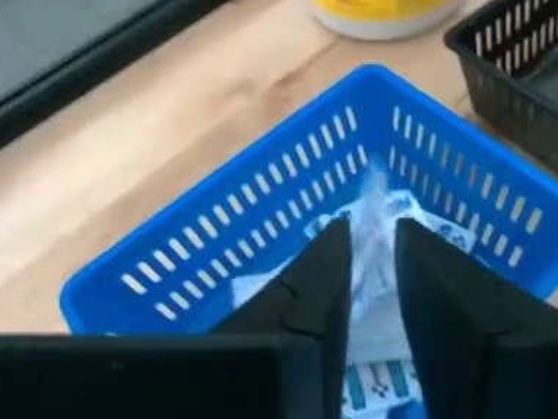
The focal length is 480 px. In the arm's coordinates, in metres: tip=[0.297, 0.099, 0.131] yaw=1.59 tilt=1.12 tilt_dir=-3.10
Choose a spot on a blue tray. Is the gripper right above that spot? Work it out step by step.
Blue tray: pixel (212, 244)
Where the gripper would land: (372, 378)
Error right in the picture ≈ -0.065 m
Error up in the picture ≈ 0.051 m
Picture right, in the arm's axes = (cos(yaw), sin(yaw)) = (cos(1.59), sin(1.59)) = (-0.019, 1.000)
Picture up, in the arm's axes = (-sin(yaw), cos(yaw)) = (-1.000, -0.019)
Move = error right · picture right + error up · picture up = -0.065 · (-0.019, 1.000) + 0.051 · (-1.000, -0.019) = (-0.050, -0.066) m
Goal = tip + move = (0.297, 0.099) + (-0.050, -0.066) = (0.247, 0.033) m
Distance to move = √((-0.050)² + (-0.066)²) = 0.083 m
Lined up (within 0.02 m)? 0.083 ≥ 0.02, so no
